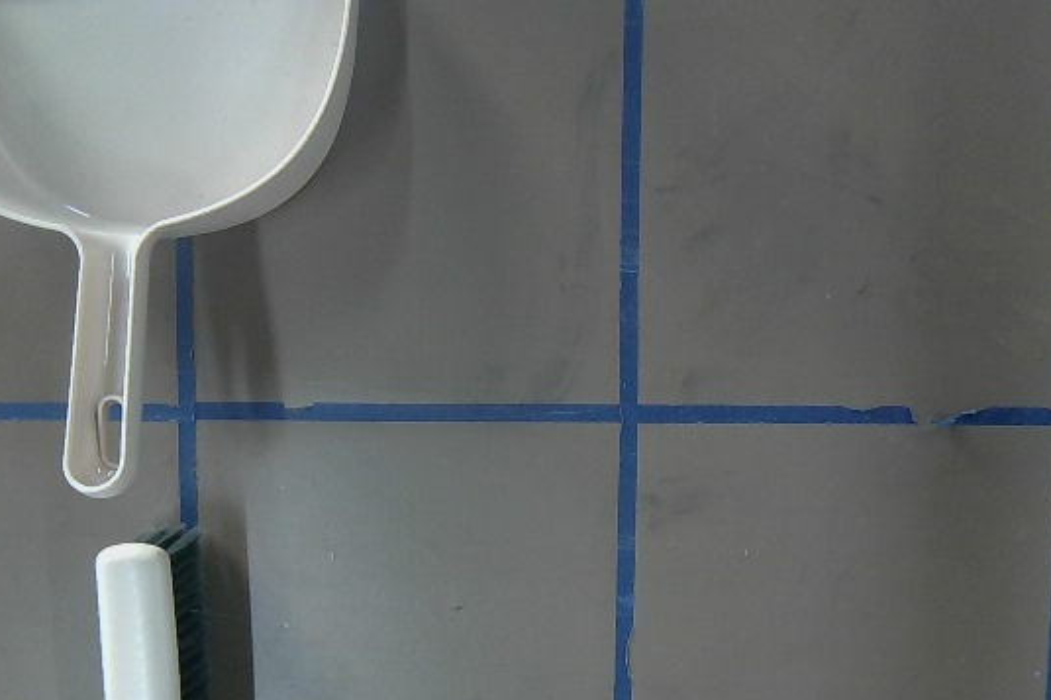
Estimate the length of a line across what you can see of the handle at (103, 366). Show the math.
Real span ≈ 3.5 cm
Edge pixels: (71, 364), (141, 369)
Apparent span = √((141 - 71)² + (369 - 364)²) = 70 px
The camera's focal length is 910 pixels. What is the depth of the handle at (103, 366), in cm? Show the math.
Depth = focal length · real span / apparent span = 910 · 3.5 / 70 = 45.5 cm
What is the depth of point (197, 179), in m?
0.489
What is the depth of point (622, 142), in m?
0.482
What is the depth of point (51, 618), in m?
0.514
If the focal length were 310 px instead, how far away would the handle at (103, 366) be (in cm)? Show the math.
Depth = focal length · real span / apparent span = 310 · 3.5 / 70 = 15.5 cm
